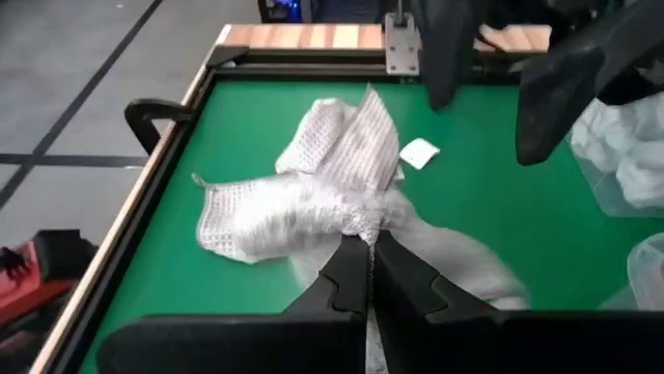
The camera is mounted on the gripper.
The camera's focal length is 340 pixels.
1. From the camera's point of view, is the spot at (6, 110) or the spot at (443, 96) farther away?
spot at (6, 110)
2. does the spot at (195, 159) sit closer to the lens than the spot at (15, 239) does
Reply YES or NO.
YES
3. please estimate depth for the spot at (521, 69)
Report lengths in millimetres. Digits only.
512
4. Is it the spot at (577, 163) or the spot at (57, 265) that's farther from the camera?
spot at (57, 265)
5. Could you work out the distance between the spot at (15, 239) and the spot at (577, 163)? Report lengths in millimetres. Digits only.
1939
